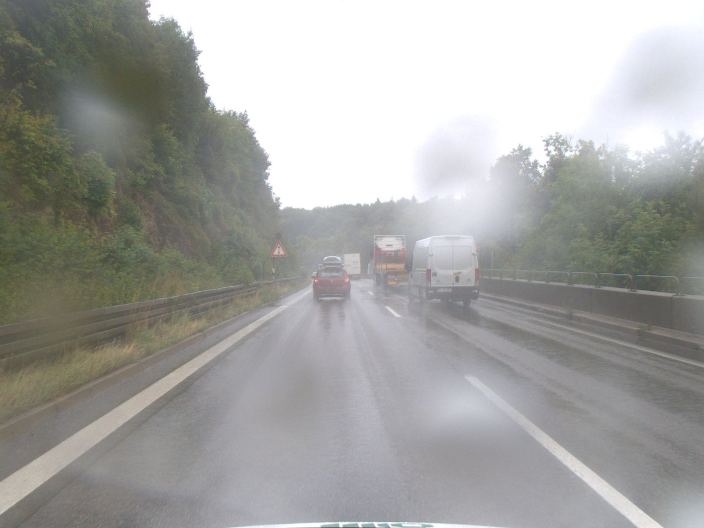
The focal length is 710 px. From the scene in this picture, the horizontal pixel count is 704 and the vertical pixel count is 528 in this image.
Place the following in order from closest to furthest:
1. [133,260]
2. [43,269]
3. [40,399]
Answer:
[40,399] → [43,269] → [133,260]

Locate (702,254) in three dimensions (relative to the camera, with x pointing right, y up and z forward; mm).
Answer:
(11067, 282, 22598)

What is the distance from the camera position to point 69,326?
9458 mm

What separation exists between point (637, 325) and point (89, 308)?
11.9 metres

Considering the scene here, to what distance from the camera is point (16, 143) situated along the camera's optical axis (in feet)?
66.7

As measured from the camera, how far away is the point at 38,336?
27.7ft

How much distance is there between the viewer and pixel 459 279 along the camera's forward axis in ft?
83.4

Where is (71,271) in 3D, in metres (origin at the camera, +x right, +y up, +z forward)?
(-6.79, -0.18, 17.09)

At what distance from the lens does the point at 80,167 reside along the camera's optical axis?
28.2 metres

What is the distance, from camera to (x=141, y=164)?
1610 inches

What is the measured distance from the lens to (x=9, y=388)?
6.90 metres

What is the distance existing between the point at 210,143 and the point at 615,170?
36898mm

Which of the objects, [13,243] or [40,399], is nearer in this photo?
[40,399]

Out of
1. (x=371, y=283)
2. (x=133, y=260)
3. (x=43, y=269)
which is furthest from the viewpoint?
(x=371, y=283)

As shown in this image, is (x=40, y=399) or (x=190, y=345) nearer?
(x=40, y=399)

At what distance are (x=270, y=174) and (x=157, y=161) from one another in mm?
7869

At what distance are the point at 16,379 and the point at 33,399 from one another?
0.75 meters

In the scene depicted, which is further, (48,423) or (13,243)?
(13,243)

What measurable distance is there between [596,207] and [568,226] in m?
3.49

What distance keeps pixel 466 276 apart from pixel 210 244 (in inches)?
942

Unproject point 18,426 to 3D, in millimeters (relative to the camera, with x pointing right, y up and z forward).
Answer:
(-2938, -1360, 6220)

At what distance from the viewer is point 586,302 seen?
838 inches

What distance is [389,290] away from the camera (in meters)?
43.0
